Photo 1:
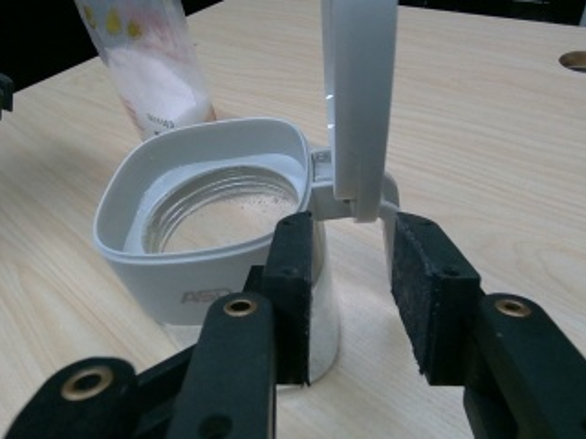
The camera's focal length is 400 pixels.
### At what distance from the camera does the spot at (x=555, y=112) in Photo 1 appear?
about 0.310 metres

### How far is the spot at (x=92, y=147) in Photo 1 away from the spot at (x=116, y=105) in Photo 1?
about 0.081 metres

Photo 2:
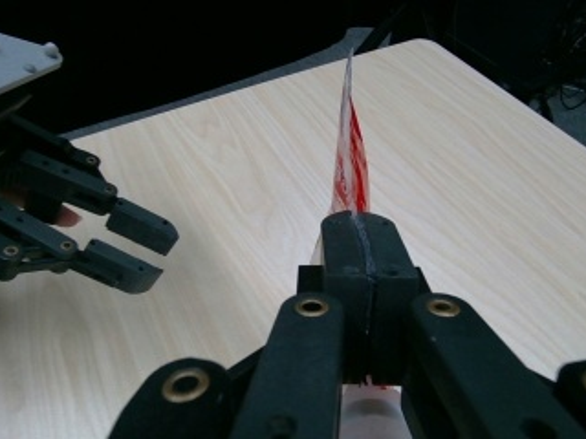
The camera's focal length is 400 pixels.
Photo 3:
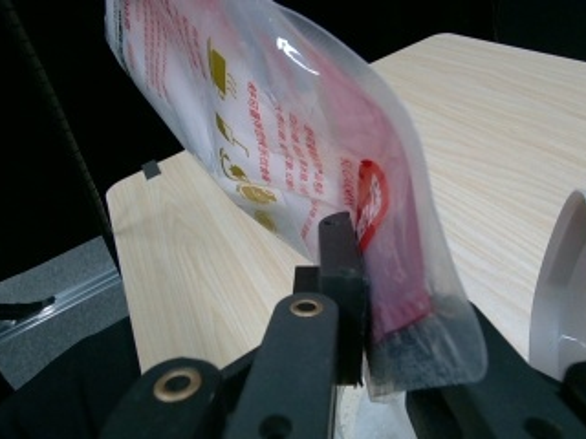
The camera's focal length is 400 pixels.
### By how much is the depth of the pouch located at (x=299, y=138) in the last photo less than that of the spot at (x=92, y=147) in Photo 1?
0.263 metres

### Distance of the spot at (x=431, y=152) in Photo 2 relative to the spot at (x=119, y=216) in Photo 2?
about 0.306 metres

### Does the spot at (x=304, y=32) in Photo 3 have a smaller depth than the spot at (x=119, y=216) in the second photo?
yes

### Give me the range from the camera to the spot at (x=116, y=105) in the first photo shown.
about 0.442 metres

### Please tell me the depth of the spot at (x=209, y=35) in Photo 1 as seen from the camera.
about 0.553 metres

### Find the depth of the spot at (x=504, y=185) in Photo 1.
about 0.261 metres

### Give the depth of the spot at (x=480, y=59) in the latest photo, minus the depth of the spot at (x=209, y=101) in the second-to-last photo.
0.096 metres

